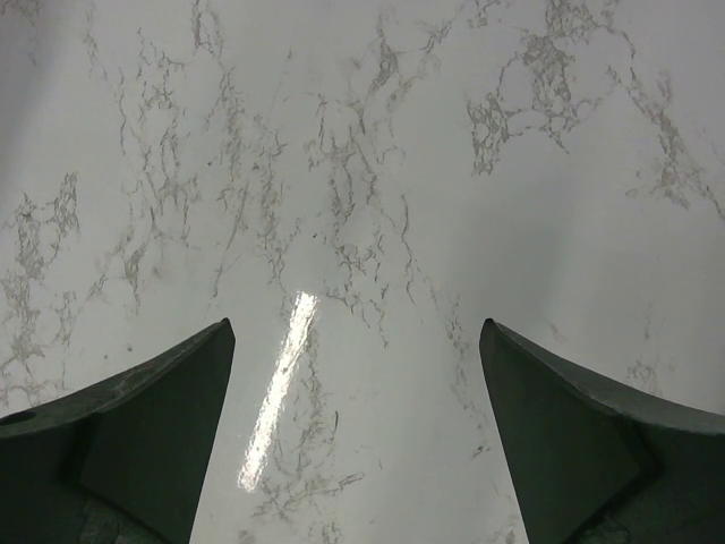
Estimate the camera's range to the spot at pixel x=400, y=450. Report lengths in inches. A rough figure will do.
11in.
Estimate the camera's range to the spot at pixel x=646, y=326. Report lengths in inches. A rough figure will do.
10in.
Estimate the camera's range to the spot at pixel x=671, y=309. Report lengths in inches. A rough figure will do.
10in.
